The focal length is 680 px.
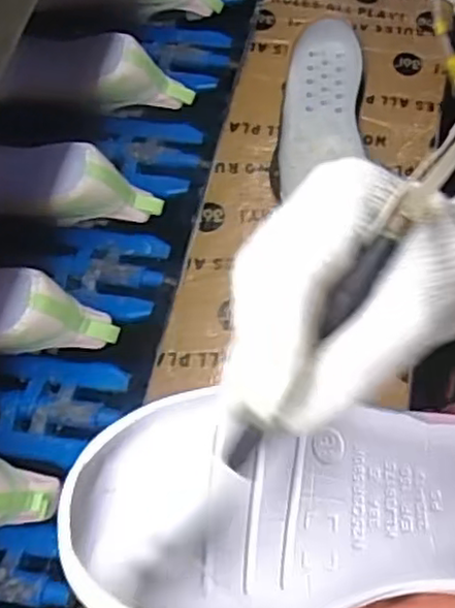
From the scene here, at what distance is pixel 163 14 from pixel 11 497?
0.52 meters

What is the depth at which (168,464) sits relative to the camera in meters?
0.30

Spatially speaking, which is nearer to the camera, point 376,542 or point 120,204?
point 376,542

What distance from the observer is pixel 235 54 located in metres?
0.79

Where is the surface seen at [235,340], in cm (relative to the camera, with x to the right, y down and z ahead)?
(0.5, 1.2, 26.9)

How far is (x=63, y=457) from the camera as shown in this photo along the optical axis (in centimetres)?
69.5

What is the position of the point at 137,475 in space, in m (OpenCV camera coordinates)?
(-0.032, 0.064, 0.294)

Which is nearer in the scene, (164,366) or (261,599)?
(261,599)

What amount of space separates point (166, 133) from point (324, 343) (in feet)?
1.93

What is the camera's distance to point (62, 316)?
64.0 centimetres

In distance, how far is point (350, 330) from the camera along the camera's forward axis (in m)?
0.25

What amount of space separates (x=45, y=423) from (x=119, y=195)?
0.722ft

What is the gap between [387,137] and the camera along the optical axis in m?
0.70

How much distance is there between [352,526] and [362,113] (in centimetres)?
51.2

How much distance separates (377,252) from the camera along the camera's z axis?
250 mm

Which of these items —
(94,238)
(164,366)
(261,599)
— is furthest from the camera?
(94,238)

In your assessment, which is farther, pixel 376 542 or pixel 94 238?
pixel 94 238

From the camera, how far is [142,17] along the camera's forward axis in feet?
2.58

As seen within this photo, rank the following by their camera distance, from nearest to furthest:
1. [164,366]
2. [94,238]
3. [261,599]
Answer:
1. [261,599]
2. [164,366]
3. [94,238]

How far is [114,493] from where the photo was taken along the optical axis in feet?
0.95

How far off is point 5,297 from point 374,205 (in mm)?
462

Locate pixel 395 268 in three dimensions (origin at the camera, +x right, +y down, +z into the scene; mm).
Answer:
(64, -14, 251)

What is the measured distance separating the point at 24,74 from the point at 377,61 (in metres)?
0.38
